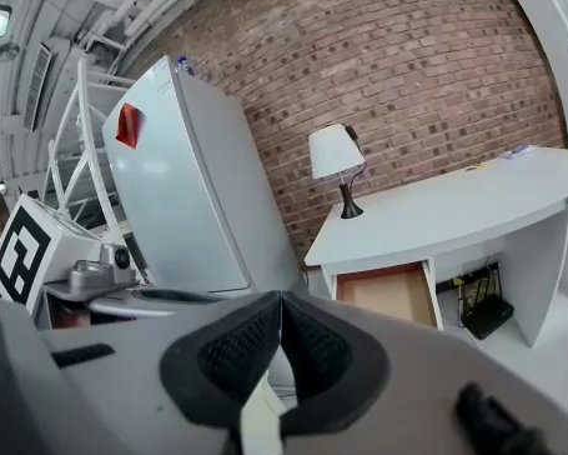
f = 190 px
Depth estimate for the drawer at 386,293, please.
59.7 cm
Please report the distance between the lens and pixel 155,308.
9.8 cm
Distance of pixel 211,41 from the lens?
86.1 cm
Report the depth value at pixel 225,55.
88.4 cm
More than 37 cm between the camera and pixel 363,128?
yes
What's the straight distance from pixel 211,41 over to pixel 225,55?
18.8 cm
